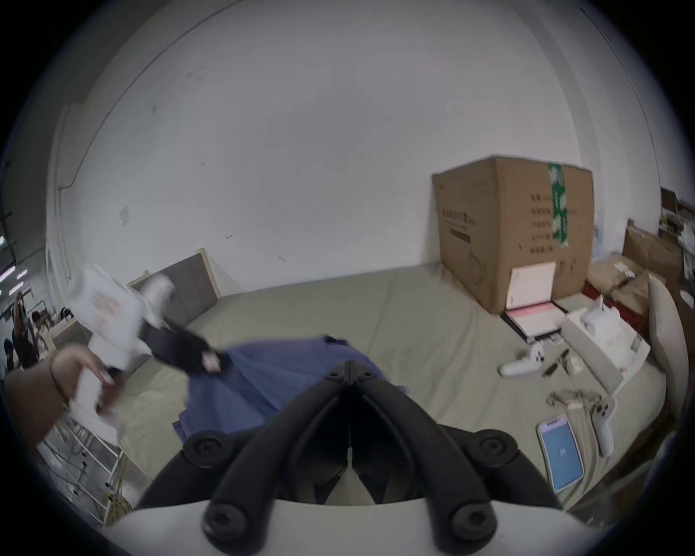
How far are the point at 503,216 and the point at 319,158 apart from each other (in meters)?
0.919

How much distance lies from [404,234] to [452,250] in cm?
29.1

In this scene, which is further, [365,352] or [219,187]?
[219,187]

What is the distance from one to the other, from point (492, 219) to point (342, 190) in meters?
0.763

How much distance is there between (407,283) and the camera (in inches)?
36.16

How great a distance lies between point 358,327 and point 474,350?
37.2 centimetres

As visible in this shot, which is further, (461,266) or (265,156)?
(265,156)

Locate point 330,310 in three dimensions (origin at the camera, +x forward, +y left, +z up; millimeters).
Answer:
(821, 69, -130)

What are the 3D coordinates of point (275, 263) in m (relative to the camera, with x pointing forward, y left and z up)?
(1.213, 0.444, 0.089)

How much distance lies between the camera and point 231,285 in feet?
4.269

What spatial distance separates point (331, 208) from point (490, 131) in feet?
3.483

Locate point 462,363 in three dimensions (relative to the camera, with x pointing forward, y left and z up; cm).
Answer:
(42.2, -27.9, -20.9)

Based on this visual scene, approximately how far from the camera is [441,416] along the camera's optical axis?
0.315m

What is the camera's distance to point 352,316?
2.460ft

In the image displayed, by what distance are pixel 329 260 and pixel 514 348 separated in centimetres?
98.8

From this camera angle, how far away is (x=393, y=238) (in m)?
1.102

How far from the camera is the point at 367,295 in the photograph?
88.9 cm

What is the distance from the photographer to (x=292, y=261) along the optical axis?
119.9cm

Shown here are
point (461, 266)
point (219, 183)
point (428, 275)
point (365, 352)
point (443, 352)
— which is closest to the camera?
point (443, 352)

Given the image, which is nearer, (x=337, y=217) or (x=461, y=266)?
(x=461, y=266)

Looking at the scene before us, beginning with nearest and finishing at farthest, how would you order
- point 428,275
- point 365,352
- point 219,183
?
point 365,352
point 428,275
point 219,183

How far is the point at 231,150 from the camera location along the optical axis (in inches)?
38.25

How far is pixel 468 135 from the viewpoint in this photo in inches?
32.70
